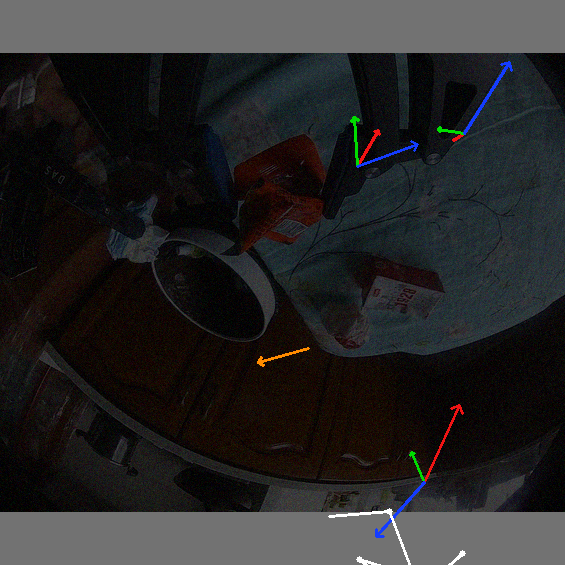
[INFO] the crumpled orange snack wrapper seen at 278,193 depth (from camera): 0.089 metres.
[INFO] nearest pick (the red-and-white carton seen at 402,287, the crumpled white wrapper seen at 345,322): The red-and-white carton.
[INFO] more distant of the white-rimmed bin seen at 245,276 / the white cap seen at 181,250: The white cap.
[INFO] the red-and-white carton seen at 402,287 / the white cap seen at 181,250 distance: 0.318 metres.
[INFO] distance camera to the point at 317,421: 0.608 metres.
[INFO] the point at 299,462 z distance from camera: 0.494 metres.
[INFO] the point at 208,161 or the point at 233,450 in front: The point at 208,161.
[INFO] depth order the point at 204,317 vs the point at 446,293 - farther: The point at 204,317.
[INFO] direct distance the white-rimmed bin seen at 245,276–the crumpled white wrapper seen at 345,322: 0.124 metres.
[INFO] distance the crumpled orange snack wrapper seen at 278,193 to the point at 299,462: 0.729 metres.
